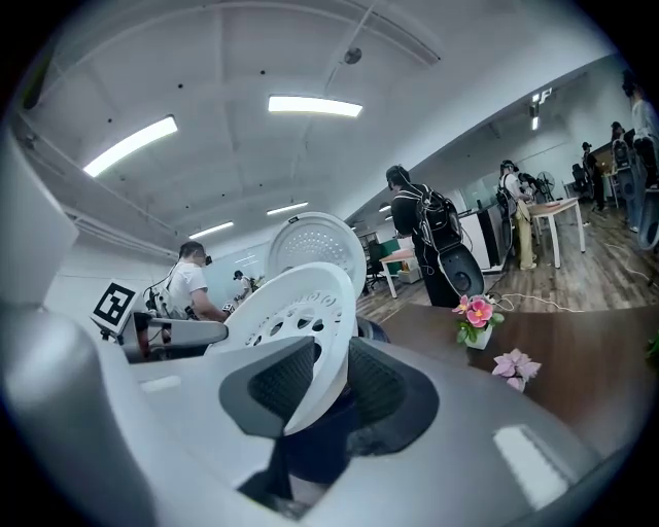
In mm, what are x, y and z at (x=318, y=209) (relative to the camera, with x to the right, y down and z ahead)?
(-505, -1883, 5514)

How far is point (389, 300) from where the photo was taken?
8.438ft

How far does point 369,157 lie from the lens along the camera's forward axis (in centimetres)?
307.9

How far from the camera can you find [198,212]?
3.575 m

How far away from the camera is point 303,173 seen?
4.033 metres

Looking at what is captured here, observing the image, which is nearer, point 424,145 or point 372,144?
point 424,145

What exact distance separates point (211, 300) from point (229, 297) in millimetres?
611

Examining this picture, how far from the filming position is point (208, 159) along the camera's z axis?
87.23 inches

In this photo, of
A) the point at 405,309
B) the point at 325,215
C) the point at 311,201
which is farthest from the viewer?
the point at 311,201

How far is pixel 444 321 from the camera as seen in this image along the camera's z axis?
0.462 m

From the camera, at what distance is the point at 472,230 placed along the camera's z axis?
1833mm

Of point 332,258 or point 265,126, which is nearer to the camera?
point 332,258

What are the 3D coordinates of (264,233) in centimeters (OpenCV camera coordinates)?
(-230.9, -93.8, 496.1)

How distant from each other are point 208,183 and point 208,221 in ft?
6.101

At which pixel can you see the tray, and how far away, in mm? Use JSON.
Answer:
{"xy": [300, 304], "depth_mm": 180}

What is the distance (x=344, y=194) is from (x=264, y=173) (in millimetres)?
2313

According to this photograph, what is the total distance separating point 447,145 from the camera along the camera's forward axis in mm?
1729

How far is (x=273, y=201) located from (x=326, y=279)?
5.500 meters
